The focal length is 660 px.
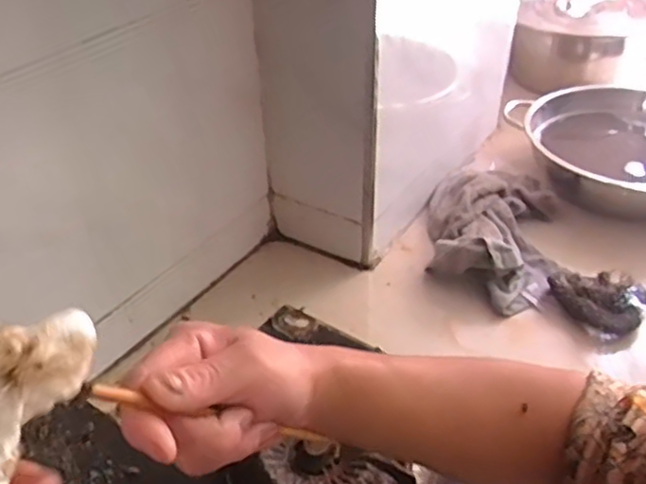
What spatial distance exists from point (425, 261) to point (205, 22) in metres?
0.44

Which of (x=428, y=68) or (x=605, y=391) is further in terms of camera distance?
(x=428, y=68)

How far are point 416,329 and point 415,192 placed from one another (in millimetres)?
287

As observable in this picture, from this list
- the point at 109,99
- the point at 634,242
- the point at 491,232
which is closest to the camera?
the point at 109,99

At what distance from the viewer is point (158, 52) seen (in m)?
0.69

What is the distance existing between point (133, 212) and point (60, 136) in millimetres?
134

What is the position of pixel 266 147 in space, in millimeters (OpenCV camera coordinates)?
(-78, -129, 902)

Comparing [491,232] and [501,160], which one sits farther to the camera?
[501,160]

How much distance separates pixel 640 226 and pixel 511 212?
20.8 centimetres

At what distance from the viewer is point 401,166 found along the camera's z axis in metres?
1.01

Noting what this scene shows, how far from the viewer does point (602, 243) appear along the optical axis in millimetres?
1063

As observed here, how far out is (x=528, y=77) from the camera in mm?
1396

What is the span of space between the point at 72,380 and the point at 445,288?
69.0 centimetres

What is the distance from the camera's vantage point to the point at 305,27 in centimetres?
75.4

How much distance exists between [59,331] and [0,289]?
43.9 centimetres

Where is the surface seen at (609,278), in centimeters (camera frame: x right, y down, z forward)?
(37.1, 4.7, 85.5)

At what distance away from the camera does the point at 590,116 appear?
1.17 meters

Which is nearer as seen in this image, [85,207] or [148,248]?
[85,207]

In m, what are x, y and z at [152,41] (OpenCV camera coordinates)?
(-0.175, -0.207, 0.680)

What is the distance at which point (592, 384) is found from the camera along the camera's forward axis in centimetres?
39.2

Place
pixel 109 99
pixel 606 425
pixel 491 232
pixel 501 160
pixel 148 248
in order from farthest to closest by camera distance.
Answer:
pixel 501 160, pixel 491 232, pixel 148 248, pixel 109 99, pixel 606 425

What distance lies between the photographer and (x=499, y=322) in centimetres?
84.1

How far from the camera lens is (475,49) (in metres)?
1.25
